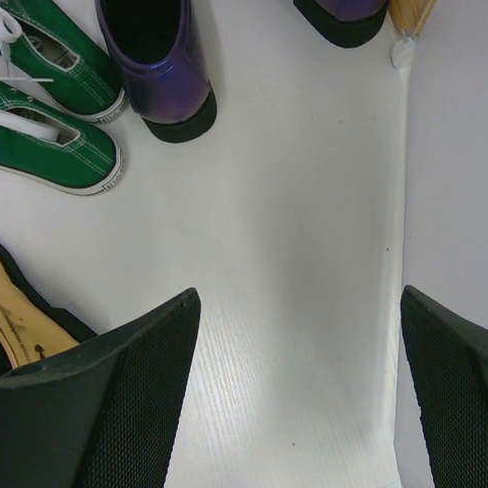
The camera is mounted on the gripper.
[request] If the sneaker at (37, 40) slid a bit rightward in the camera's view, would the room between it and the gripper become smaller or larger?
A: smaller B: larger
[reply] A
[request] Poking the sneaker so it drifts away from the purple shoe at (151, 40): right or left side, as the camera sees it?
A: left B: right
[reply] B
